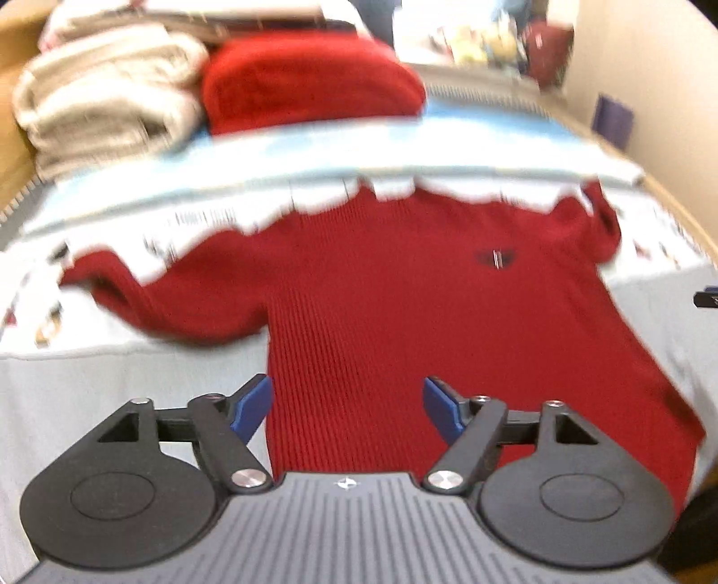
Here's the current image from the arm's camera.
> Depth check: is the surface at (546, 329) in front of the surface at (601, 81) from the camera's point of view?
Yes
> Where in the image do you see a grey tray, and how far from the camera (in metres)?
Grey tray not found
> Pick the farther one: the surface at (348, 52) or the surface at (450, 309).
The surface at (348, 52)
> Point to a red knitted sweater, then give the depth in metres.
(404, 315), 0.38 m
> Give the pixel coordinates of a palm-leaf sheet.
Not in view
> Work out how far the folded red blanket is from the camera's viewpoint. Roughly is fine.
0.66 m
